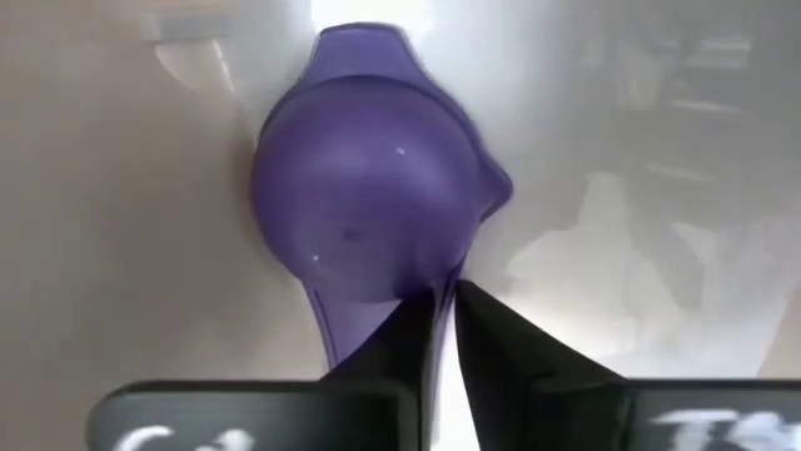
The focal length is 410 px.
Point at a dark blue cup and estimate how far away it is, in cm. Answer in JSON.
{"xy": [364, 188], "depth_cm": 8.4}
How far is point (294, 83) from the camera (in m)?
0.087
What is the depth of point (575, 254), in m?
0.098
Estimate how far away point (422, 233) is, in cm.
8.8
